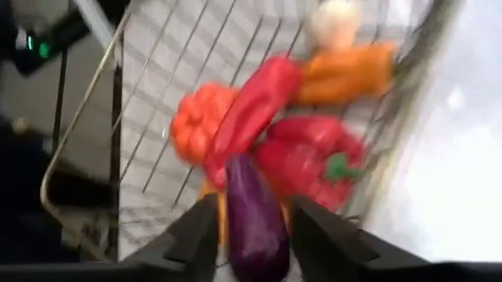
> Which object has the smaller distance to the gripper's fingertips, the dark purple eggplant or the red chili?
The dark purple eggplant
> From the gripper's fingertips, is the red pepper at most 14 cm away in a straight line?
Yep
